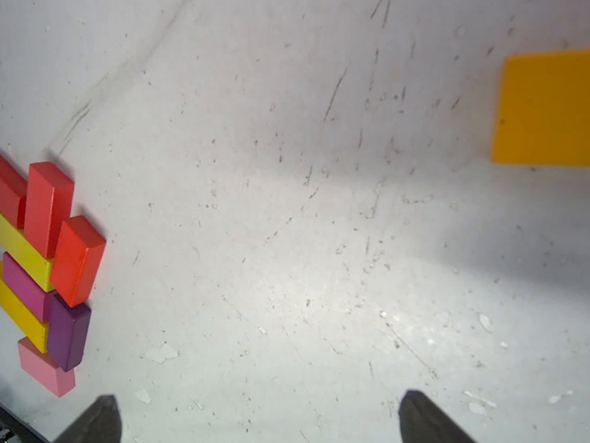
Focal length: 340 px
1. How much farther from the viewer is pixel [36, 252] than pixel [515, 53]?
[a] 11.9 cm
[b] 4.5 cm
[c] 7.3 cm
a
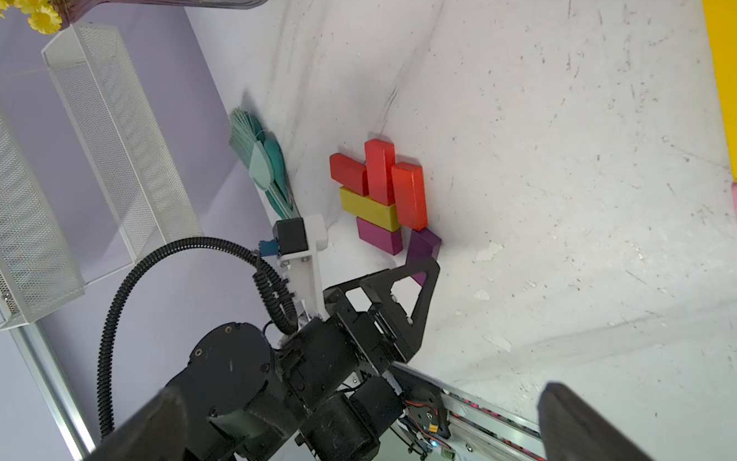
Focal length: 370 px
2. How much farther from the viewer is pixel [181, 208] than pixel [306, 97]?
[a] 18.9 cm
[b] 11.5 cm
b
